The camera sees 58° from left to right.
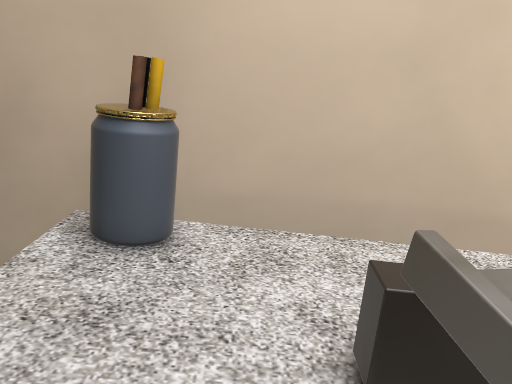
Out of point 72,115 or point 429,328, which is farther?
point 72,115

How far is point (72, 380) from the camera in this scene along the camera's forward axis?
0.321m

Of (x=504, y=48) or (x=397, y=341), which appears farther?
(x=504, y=48)

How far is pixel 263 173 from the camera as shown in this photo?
2.534 ft

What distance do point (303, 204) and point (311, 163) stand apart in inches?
2.81

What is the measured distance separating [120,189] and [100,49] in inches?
12.03

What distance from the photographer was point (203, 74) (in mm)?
733

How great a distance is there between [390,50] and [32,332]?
2.026ft

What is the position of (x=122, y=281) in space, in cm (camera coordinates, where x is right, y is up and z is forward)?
(-13.4, -9.0, 46.9)

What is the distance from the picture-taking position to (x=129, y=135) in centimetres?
51.6

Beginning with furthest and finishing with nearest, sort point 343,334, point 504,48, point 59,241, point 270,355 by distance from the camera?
point 504,48 > point 59,241 > point 343,334 > point 270,355

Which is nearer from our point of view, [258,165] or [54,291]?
[54,291]

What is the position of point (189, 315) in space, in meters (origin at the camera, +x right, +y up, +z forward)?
(-0.060, -0.111, 0.419)

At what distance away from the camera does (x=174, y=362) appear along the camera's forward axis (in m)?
0.352

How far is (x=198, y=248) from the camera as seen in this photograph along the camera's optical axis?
57.3 centimetres

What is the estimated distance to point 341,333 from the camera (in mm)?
417

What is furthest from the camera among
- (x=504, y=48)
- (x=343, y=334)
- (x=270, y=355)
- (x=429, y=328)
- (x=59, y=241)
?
(x=504, y=48)

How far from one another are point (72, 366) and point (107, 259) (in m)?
0.190

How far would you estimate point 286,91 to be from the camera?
29.06 inches

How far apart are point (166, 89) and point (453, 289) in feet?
2.064

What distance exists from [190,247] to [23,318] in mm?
221

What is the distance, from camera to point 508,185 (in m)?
0.772

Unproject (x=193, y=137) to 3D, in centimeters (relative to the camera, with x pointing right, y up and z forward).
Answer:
(-10.2, 8.9, 75.9)
